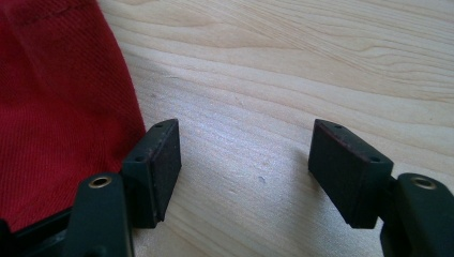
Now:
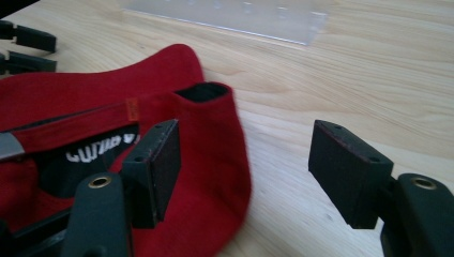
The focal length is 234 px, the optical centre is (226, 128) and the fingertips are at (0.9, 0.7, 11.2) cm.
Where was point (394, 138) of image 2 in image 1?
[338, 77]
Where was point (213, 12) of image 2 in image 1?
out of view
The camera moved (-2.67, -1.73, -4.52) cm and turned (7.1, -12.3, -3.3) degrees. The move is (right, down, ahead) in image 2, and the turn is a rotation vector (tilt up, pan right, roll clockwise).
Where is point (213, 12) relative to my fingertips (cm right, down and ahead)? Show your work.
Same point in image 1: out of view, so can't triangulate
Estimated depth ≈ 27.9 cm
Right of the camera = (x - centre x) × depth / focal length = (213 - 226) × 27.9 / 234 = -1.6 cm
Down from the camera = (y - centre y) × depth / focal length = (12 - 128) × 27.9 / 234 = -13.8 cm
Offset = (right, down, depth) - fingertips = (-1.6, -13.8, 27.9) - (0.9, 0.7, 11.2) = (-2.5, -14.5, 16.7) cm
If I closed now, would that point be between the fingertips? no
